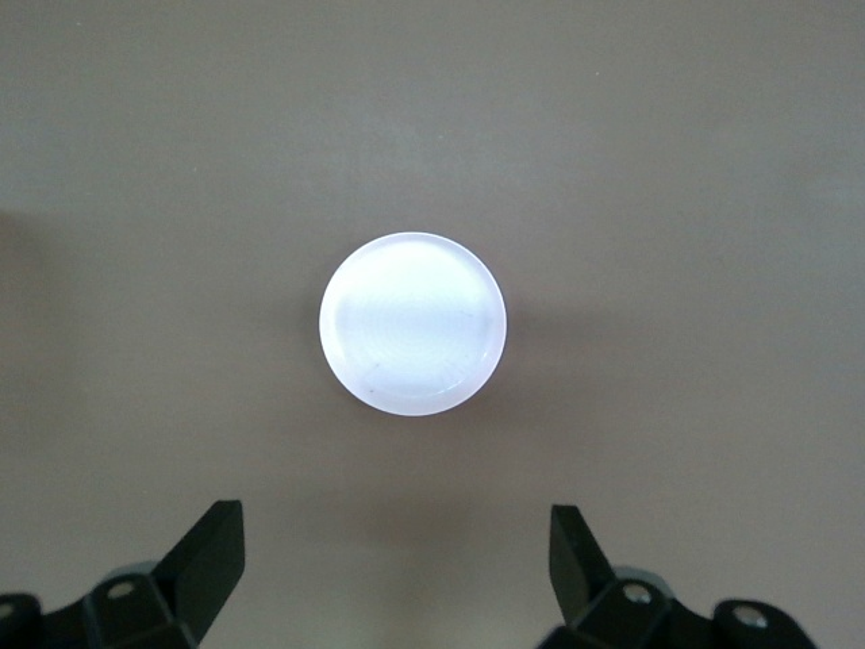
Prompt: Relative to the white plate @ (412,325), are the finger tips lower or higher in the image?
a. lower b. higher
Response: a

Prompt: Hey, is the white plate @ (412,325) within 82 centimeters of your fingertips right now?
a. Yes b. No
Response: a

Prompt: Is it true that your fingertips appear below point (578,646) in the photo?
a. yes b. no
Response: b

